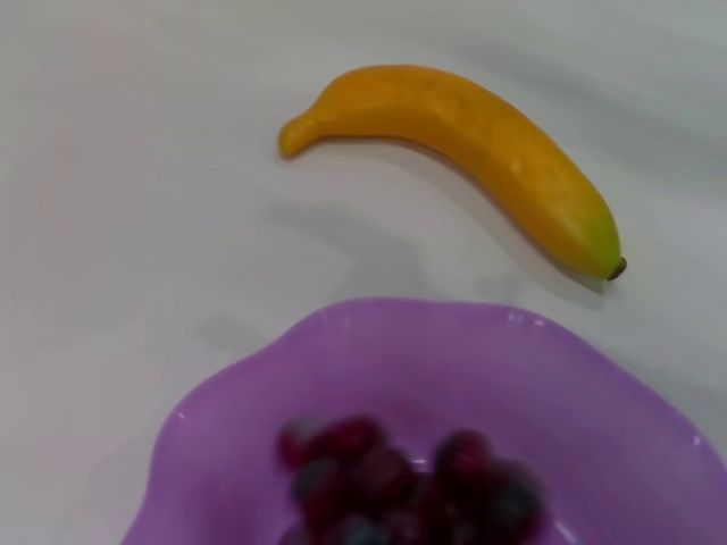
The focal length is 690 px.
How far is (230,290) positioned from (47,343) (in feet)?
0.283

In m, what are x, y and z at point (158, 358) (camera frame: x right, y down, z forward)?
(-0.091, 0.038, 0.319)

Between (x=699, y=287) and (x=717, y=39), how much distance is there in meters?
0.193

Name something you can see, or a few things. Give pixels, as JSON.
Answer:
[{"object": "grape", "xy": [398, 478]}, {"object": "plate", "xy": [454, 363]}]

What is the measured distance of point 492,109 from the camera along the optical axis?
36.0 centimetres

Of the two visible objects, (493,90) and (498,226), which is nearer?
(498,226)

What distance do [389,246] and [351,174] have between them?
52 millimetres

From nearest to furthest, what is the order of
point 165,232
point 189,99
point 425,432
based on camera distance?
1. point 425,432
2. point 165,232
3. point 189,99

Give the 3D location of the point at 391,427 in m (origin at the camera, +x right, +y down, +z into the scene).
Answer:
(0.014, 0.062, 0.280)

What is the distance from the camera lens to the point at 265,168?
38.1 cm

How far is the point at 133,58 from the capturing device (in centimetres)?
42.7

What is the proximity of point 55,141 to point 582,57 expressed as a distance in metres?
0.315

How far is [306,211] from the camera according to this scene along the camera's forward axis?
0.365m

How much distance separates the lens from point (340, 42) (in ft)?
1.431

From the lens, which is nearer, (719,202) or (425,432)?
(425,432)

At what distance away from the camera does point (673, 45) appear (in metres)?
0.436

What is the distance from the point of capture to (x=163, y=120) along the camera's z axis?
1.311ft

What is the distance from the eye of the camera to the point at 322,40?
438 millimetres
